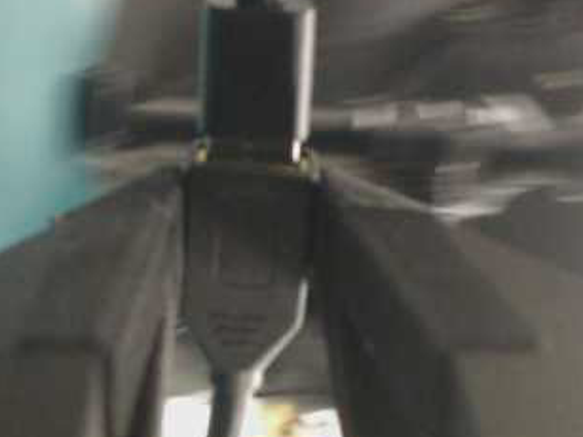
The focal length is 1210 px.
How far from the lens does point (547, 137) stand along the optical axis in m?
0.585

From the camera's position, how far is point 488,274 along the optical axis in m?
0.103

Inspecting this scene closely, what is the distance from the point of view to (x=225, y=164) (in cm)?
15.5

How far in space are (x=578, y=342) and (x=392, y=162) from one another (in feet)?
1.620

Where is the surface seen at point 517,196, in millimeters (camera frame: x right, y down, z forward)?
(108, -11, 590)

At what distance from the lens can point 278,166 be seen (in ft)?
0.510

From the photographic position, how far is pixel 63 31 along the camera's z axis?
1.807ft

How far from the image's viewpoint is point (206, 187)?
155mm

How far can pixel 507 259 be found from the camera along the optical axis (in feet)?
0.351

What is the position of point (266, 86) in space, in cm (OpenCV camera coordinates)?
(-0.3, -1.7, 15.7)

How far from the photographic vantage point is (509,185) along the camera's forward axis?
0.588 metres

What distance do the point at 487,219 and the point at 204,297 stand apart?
1.472ft

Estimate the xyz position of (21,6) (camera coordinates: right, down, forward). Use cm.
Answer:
(-11.5, -9.0, 50.6)

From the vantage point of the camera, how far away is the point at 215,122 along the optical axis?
15.7 cm
